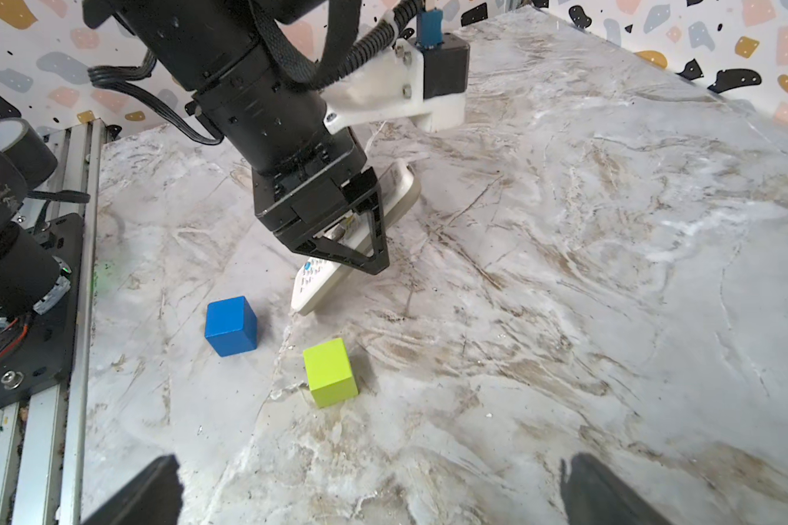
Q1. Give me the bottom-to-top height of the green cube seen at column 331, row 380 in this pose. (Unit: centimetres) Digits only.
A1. 3.0

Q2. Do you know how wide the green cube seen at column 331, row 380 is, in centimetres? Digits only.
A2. 3.0

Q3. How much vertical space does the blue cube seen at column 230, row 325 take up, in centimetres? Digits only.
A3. 3.0

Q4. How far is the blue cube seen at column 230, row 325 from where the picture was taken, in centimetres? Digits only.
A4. 30.0

